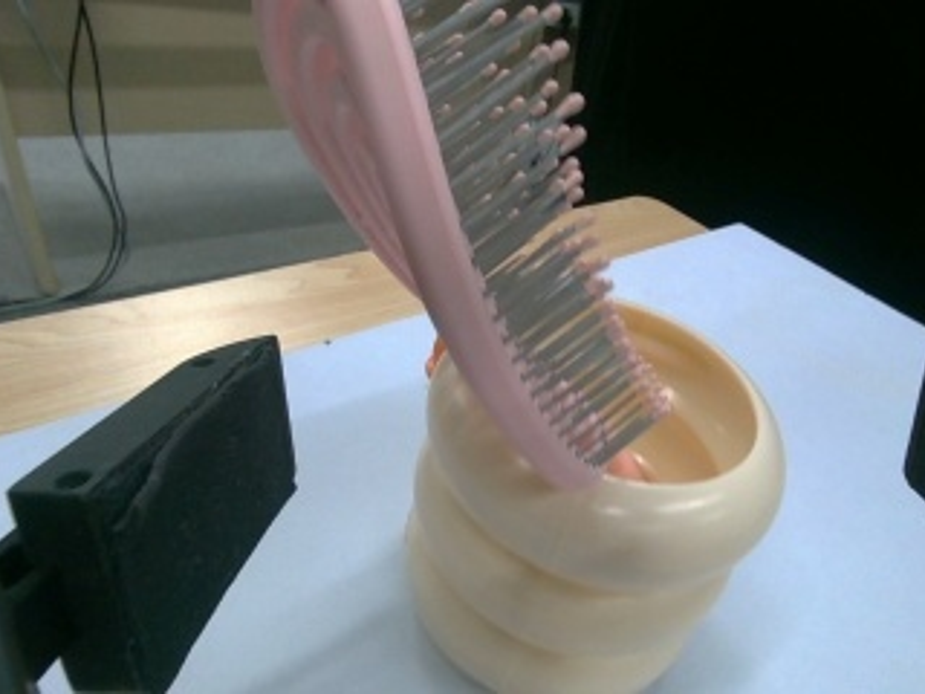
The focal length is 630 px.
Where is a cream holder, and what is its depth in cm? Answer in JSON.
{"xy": [570, 579], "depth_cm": 15.7}
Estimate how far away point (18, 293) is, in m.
1.304
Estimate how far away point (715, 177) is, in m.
1.056
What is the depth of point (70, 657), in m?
0.060
